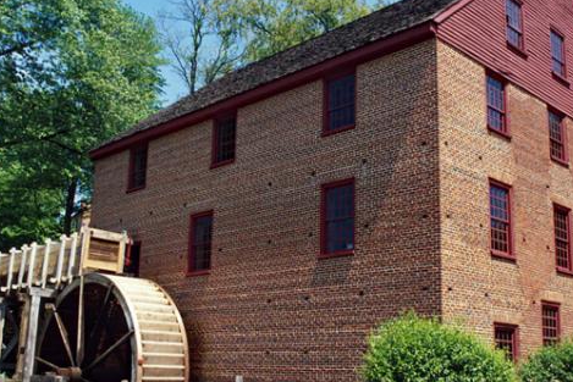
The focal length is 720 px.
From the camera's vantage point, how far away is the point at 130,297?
17.8 meters

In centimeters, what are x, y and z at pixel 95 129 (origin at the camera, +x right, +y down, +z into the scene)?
(-777, -249, 2966)

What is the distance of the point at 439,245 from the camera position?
1313 centimetres

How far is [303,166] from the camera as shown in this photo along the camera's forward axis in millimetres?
16288

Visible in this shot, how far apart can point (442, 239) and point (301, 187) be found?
408 centimetres

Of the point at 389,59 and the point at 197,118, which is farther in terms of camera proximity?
the point at 197,118

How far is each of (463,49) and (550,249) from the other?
17.0 ft

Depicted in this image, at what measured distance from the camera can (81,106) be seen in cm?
2936

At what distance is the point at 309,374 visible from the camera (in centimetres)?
1457

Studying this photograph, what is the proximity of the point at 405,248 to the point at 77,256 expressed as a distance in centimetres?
976

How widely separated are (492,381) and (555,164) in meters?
8.20

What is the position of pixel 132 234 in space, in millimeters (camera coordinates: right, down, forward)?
(-4515, 1296, 21261)

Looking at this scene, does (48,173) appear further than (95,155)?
Yes

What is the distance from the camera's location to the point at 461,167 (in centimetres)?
1418

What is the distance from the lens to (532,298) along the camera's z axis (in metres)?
15.4

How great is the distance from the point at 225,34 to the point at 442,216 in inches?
1206

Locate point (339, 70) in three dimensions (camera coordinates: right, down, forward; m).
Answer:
(1.19, -2.73, 16.16)

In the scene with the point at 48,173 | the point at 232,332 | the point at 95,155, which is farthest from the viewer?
the point at 48,173

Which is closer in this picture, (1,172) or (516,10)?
(516,10)

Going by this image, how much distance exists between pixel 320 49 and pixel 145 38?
21.7 metres

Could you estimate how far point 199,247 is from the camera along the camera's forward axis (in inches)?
749

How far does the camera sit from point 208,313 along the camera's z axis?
17769 millimetres

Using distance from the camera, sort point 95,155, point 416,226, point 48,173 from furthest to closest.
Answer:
point 48,173 > point 95,155 > point 416,226
